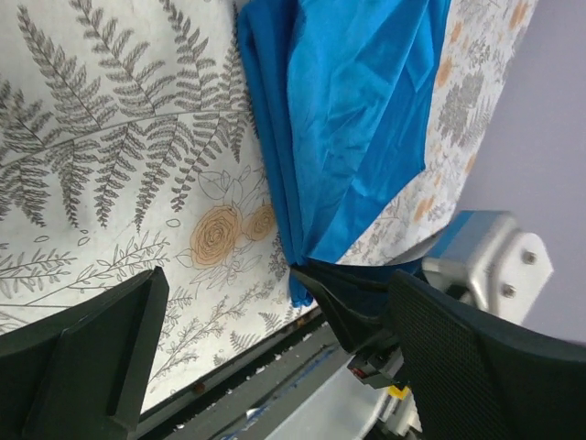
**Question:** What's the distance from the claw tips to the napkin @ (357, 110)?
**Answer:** 17.3 cm.

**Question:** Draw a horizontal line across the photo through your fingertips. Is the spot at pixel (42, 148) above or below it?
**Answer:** Above.

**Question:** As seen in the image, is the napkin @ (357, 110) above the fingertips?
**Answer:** Yes.

